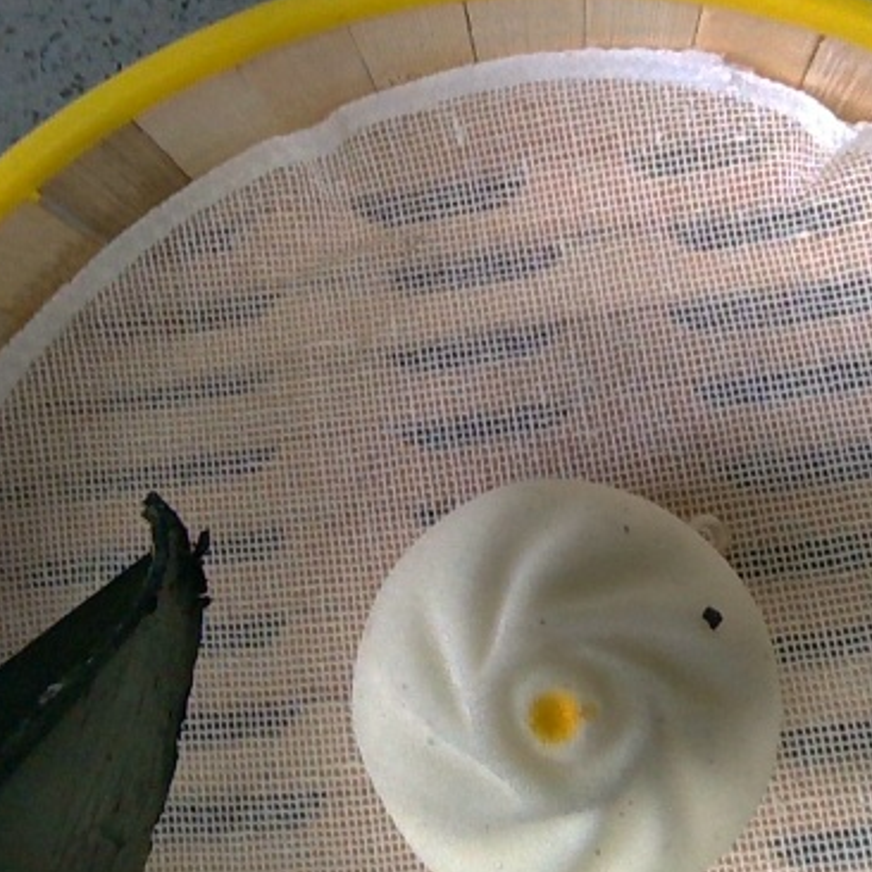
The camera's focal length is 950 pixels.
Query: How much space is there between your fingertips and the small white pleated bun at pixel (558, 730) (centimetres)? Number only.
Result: 2.2
